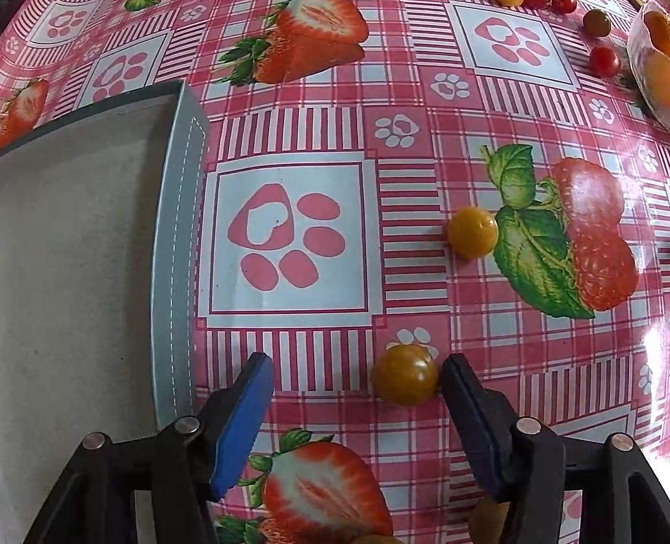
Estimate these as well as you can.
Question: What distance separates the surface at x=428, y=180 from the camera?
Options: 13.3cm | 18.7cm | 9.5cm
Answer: 13.3cm

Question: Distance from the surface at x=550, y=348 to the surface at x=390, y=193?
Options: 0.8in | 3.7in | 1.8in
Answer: 3.7in

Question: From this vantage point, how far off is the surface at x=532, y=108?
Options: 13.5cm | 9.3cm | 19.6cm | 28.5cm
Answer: 13.5cm

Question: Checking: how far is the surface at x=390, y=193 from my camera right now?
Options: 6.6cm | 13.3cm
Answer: 13.3cm

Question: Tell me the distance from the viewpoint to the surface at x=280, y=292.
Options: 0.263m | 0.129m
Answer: 0.129m

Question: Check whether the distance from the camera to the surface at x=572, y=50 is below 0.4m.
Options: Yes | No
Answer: Yes

